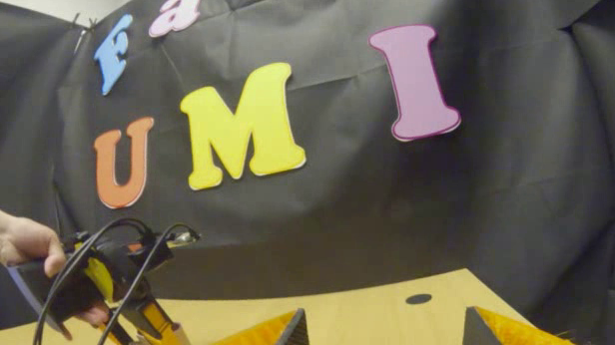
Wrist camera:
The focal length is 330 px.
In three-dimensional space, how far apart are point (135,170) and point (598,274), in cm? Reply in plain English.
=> From point (135,170) to point (598,274) it is 140.2 centimeters.
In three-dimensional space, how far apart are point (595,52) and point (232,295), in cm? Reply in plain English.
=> From point (595,52) to point (232,295) it is 117.4 centimeters.
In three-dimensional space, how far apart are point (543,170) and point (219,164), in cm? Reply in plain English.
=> From point (543,170) to point (219,164) it is 82.8 centimeters.
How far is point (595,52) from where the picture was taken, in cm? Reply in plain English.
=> Point (595,52) has a depth from the camera of 45.9 centimeters.
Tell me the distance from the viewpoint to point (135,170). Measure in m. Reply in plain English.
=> Point (135,170) sits 0.959 meters from the camera.
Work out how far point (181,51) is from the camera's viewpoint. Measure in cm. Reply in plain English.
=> In this image, the depth of point (181,51) is roughly 98.7 centimeters.
